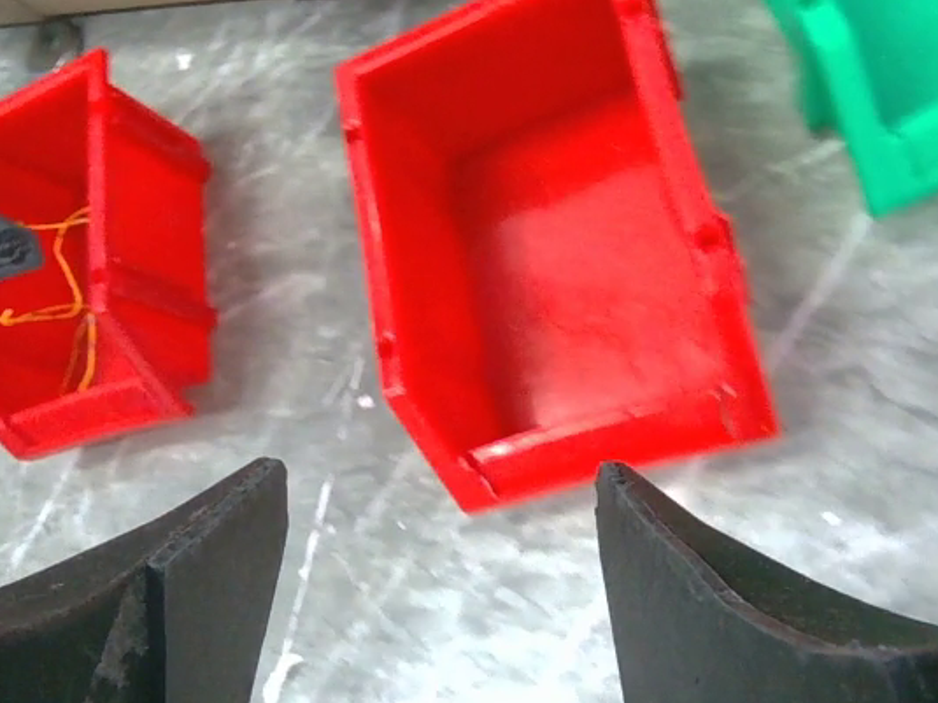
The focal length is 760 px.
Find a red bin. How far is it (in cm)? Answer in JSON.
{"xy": [67, 346], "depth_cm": 44.2}
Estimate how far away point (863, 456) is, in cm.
27.0
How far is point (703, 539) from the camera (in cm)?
10.1
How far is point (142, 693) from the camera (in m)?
0.084
